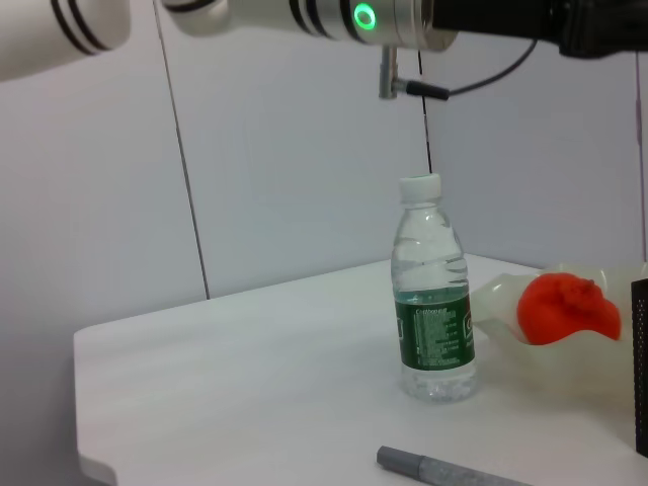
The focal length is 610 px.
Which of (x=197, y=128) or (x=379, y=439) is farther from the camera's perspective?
(x=197, y=128)

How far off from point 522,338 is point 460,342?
113 mm

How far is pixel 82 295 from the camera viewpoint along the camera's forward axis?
85.7 cm

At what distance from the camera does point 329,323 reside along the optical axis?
723 millimetres

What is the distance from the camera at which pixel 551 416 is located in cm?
44.4

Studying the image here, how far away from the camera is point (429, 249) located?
18.47 inches

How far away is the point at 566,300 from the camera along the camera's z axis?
0.520 meters

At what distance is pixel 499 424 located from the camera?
17.39 inches

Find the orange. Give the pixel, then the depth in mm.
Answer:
(567, 309), 522 mm

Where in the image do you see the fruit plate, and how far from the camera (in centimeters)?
[501,302], 58.7 centimeters

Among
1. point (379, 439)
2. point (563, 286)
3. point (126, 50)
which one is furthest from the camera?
point (126, 50)

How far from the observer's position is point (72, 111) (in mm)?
821

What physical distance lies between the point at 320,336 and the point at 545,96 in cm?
41.8

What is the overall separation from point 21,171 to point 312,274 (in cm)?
43.8

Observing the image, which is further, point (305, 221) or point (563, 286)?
point (305, 221)

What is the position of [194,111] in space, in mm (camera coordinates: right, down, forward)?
(-195, -190, 881)

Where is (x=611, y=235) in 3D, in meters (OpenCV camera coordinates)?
(0.331, -0.010, 0.730)

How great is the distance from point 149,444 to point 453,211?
2.165 ft

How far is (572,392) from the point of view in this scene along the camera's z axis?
477mm
